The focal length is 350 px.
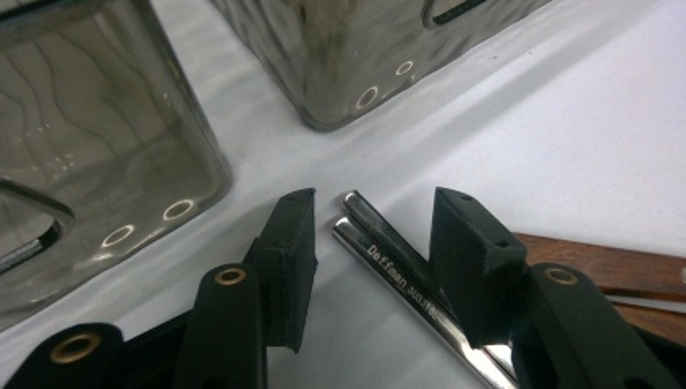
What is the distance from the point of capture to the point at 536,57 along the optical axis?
0.145 metres

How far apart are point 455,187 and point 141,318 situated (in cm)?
10.8

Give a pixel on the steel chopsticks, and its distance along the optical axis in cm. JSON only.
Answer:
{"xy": [397, 271], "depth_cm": 10.9}

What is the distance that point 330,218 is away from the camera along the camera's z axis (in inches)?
4.57

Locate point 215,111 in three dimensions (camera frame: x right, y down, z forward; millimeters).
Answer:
(-45, -30, 124)

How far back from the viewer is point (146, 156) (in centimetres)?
7.2

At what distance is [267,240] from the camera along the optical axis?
73 millimetres

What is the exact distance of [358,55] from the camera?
0.094 m

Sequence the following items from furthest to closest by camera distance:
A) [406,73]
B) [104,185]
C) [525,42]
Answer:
1. [525,42]
2. [406,73]
3. [104,185]

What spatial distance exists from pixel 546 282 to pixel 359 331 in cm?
5.9

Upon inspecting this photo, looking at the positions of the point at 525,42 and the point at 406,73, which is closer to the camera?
the point at 406,73

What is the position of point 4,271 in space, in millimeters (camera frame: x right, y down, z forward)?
(-71, 16, 73)

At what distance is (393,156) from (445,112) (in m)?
0.028

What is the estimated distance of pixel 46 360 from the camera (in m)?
0.049

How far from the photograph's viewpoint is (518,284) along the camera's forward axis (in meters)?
0.069

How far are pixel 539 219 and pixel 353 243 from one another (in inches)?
2.63

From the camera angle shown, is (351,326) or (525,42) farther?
(525,42)

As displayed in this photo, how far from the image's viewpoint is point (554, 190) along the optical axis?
0.415 ft
